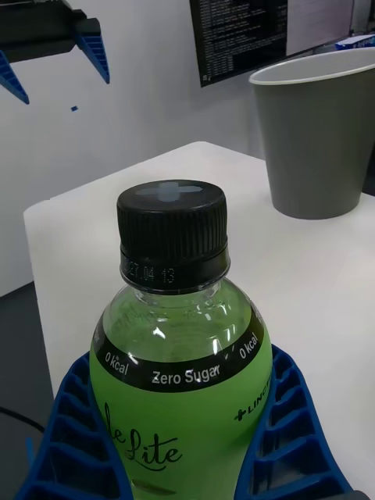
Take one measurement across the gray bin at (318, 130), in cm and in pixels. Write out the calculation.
Actual size ≈ 28.7 cm
Opposite edges: (310, 56), (340, 214)
Apparent size = √((340 − 310)² + (214 − 56)²) = 161 px
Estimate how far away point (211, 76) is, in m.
1.523
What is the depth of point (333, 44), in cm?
182.8
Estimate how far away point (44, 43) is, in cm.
42.3
